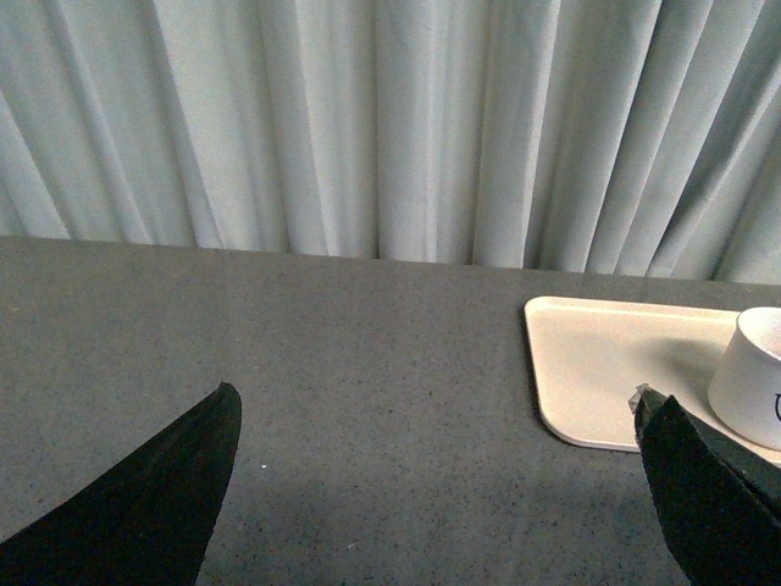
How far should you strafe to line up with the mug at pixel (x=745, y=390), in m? 0.274 meters to the right, more or less.
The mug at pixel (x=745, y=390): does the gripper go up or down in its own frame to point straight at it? Go down.
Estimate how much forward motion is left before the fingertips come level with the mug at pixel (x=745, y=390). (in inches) Close to 8.6 inches.
